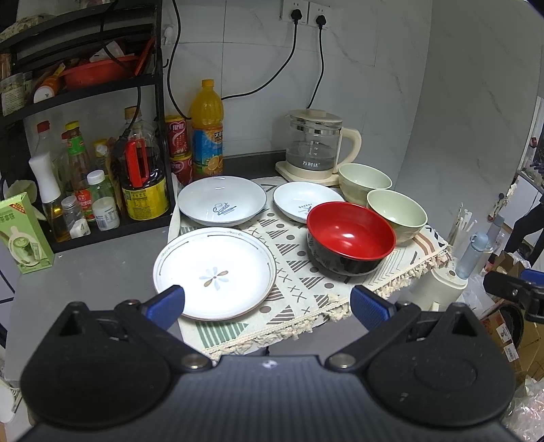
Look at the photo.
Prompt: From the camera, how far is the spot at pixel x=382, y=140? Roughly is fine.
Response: 101cm.

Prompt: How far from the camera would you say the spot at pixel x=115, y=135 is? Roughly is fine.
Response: The spot at pixel x=115, y=135 sits about 52cm away.

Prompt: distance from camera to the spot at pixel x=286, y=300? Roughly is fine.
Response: Somewhere near 39cm.

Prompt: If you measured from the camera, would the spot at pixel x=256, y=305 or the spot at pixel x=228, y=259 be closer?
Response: Should be the spot at pixel x=256, y=305.

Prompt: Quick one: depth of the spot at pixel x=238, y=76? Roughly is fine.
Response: It's about 60cm away.

